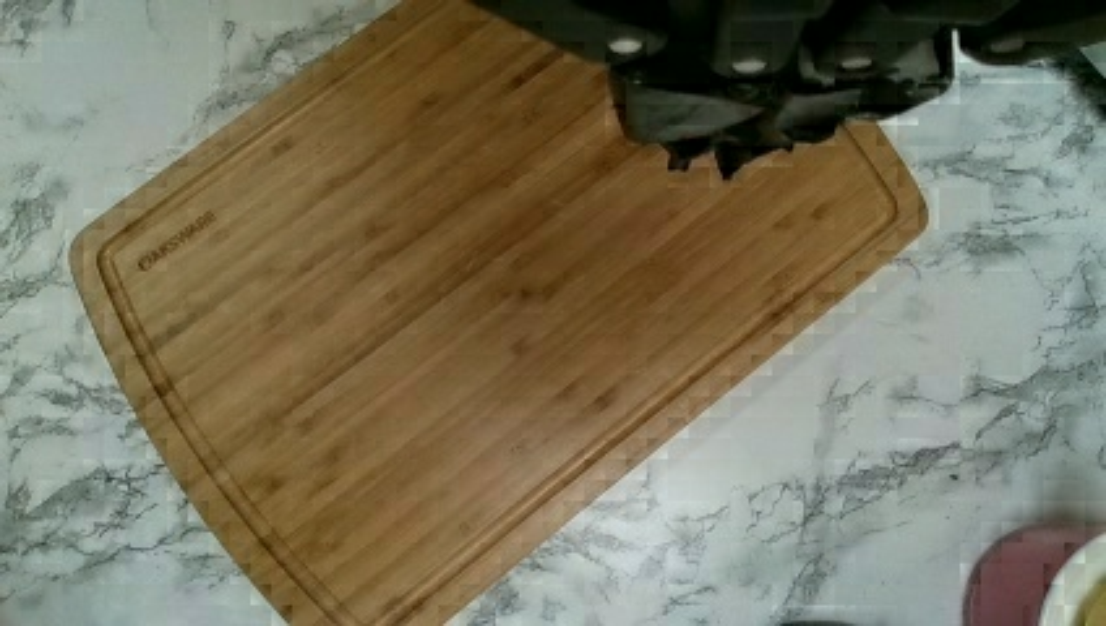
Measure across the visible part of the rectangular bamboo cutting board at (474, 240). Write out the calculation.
Actual span ≈ 29.7 cm
Endpoints: (327, 54), (646, 458)
Apparent span = √((646 - 327)² + (458 - 54)²) = 515 px
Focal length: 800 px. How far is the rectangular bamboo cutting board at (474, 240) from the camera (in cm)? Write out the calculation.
Distance = focal length × actual span / apparent span = 800 × 29.7 / 515 = 46.1 cm
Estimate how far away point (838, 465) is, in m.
0.438
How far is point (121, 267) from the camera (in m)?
0.456
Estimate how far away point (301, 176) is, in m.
0.460
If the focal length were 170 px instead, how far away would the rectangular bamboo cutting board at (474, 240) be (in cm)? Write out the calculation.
Distance = focal length × actual span / apparent span = 170 × 29.7 / 515 = 9.8 cm
